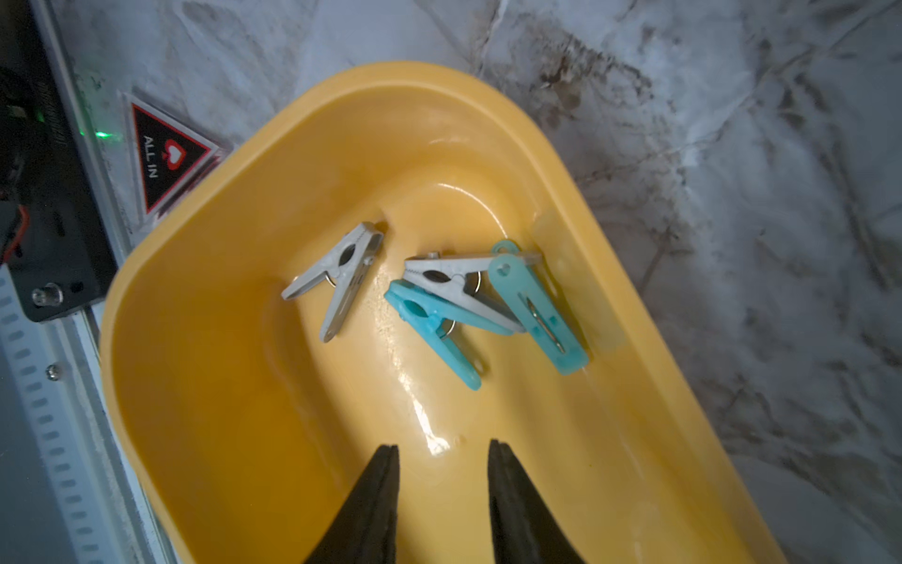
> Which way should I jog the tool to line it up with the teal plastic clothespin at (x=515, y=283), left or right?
Right.
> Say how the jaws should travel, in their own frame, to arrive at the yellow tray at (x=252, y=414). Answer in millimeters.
Left: 89 millimeters, then down: 28 millimeters, then forward: 41 millimeters.
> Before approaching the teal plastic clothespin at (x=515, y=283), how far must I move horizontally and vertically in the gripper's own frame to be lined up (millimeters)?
Right: 25 millimeters, then up: 36 millimeters.
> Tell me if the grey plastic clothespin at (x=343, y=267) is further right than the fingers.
No.
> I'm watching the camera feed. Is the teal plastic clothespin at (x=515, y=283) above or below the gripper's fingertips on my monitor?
Above.
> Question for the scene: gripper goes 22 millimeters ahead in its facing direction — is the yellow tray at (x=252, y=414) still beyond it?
Yes.
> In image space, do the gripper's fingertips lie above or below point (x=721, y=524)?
Above.
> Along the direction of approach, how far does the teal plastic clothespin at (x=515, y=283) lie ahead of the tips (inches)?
1.6 inches.
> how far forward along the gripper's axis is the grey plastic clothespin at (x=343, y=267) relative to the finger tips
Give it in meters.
0.066 meters.
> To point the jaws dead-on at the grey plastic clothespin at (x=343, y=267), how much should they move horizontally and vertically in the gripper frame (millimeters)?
Left: 46 millimeters, then up: 30 millimeters.
